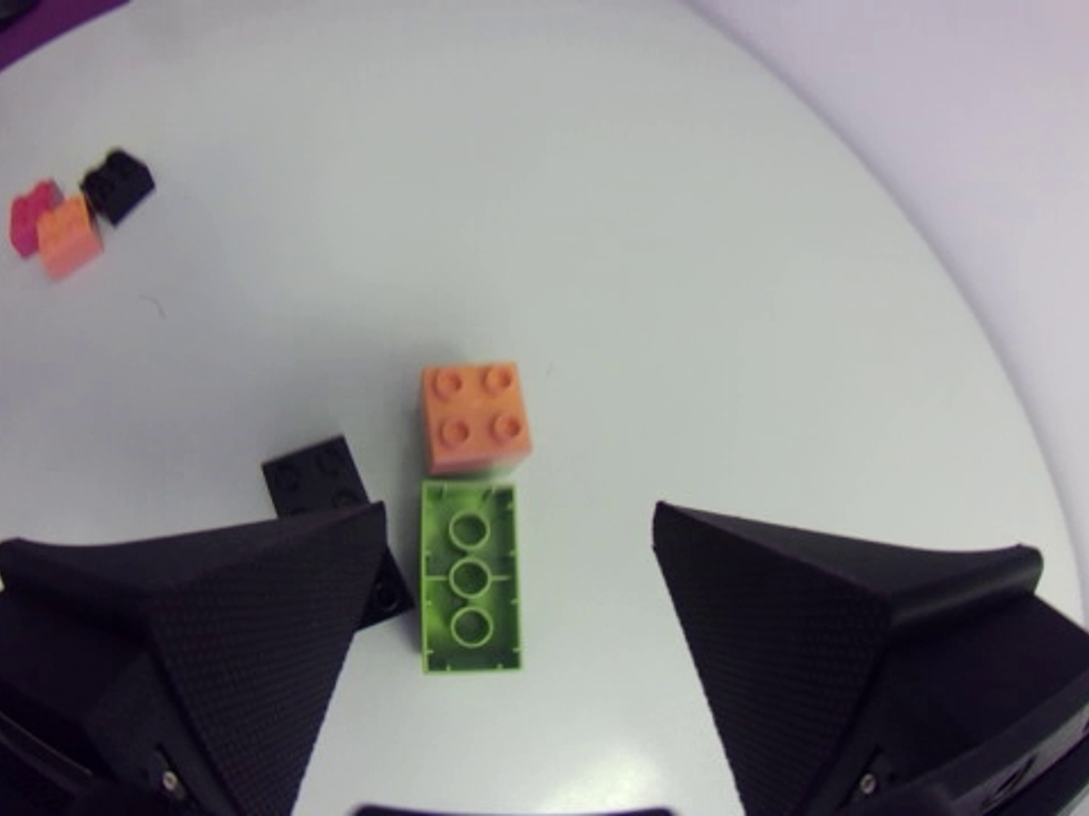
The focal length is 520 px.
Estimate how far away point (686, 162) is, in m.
0.303
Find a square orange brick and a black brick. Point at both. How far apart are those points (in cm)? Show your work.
Square orange brick: pixel (475, 415), depth ≈ 15.9 cm
Black brick: pixel (325, 481), depth ≈ 15.9 cm
Difference across the image ≈ 5.5 cm
Depth difference = 15.9 - 15.9 = 0.0 cm
Distance = sqrt(difference across the image^2 + depth difference^2) = sqrt(5.5^2 + 0.0^2) = 5.5 cm
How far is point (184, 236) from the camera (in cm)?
19.9
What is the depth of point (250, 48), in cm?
26.2
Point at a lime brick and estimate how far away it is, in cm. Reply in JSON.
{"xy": [468, 572], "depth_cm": 15.8}
